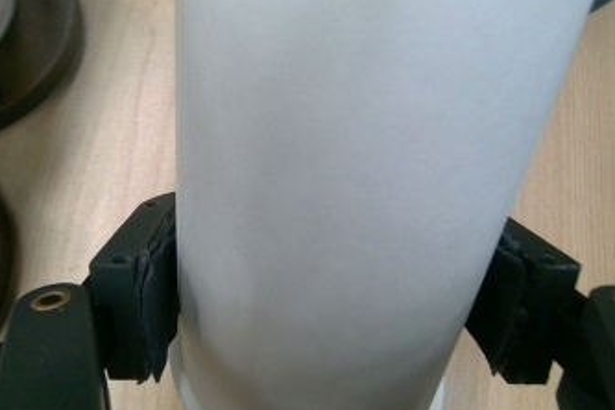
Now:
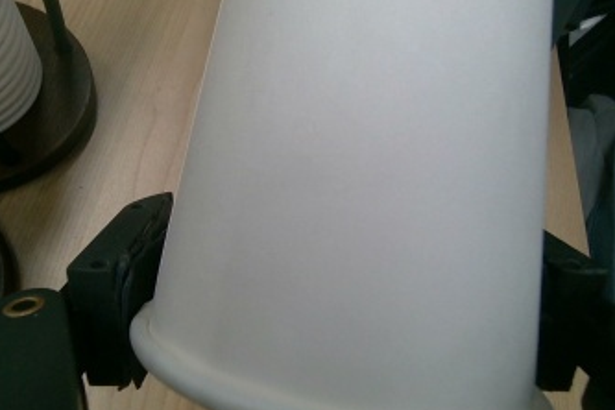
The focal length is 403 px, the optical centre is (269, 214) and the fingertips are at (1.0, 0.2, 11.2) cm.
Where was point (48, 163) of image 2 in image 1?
[34, 98]
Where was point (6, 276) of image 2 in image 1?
[0, 230]
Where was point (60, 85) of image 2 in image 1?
[37, 2]
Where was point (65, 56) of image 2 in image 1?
out of view
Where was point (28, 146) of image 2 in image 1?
[8, 80]
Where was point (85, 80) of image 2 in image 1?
out of view
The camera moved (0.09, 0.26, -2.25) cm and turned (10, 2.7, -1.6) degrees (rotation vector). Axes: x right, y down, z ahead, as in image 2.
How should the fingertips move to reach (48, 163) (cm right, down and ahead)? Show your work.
In image 1: (34, 98)
Lens distortion: small
Corrected for the turn = (34, 98) rotated by (-10, -2.7, 1.6) degrees = (19, 162)
Disparity in x = 19 - 48 = -29 px
Pixels from centre = 19 - 269 = -250 px
Depth = (focal length * move right - pixels from centre * move ahead) / disparity = (403 * 0.09 - (-250) * (-2.25)) / (-29) = (36.27 - 562.5) / (-29) = -526.23 / (-29) = 18.1 cm
Right of the camera = (x - centre x) * depth / focal length = (48 - 269) * 18.1 / 403 = -9.9 cm
Down from the camera = (y - centre y) * depth / focal length = (163 - 214) * 18.1 / 403 = -2.3 cm
From the fingertips = (right, down, depth) - fingertips = (-9.9, -2.3, 18.1) - (1.0, 0.2, 11.2) = (-10.9, -2.5, 6.9) cm
Would the fingertips close on that exact spot? no
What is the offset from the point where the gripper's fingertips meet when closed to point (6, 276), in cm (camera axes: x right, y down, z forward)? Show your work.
In image 1: (0, 230)
Lens distortion: small
Corrected for the turn = (0, 230) rotated by (-10, -2.7, 1.6) degrees = (-36, 295)
Disparity in x = -36 - 6 = -42 px
Pixels from centre = -36 - 269 = -305 px
Depth = (focal length * move right - pixels from centre * move ahead) / disparity = (403 * 0.09 - (-305) * (-2.25)) / (-42) = (36.27 - 686.25) / (-42) = -649.98 / (-42) = 15.5 cm
Right of the camera ~ -10.3 cm
Down from the camera ~ 2.4 cm
From the fingertips = (right, down, depth) - fingertips = (-10.3, 2.4, 15.5) - (1.0, 0.2, 11.2) = (-11.3, 2.2, 4.3) cm
Would the fingertips close on that exact spot? no
